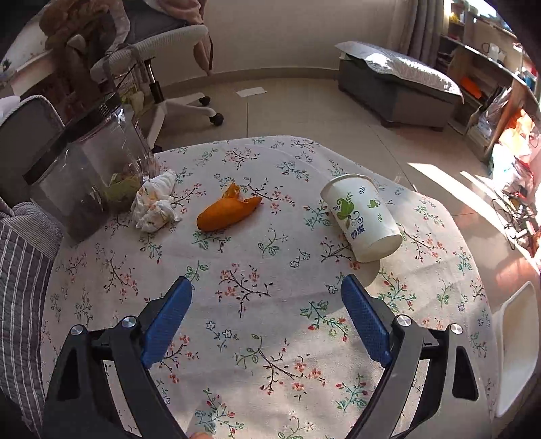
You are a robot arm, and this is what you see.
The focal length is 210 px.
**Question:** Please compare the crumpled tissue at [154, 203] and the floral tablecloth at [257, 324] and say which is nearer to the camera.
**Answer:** For the crumpled tissue at [154, 203] versus the floral tablecloth at [257, 324], closer to the camera is the floral tablecloth.

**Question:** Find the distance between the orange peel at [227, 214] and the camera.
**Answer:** The camera is separated from the orange peel at [227, 214] by 229 millimetres.

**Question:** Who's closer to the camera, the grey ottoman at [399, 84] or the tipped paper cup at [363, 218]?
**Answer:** Of the grey ottoman at [399, 84] and the tipped paper cup at [363, 218], the camera is closer to the tipped paper cup.

